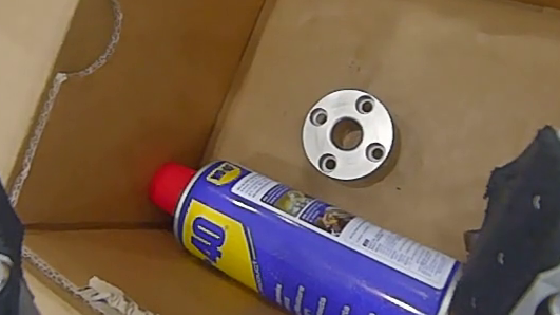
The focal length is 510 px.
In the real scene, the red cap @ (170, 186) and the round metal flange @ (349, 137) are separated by 12.0 cm, point to point.
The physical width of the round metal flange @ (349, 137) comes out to 6.0 cm.
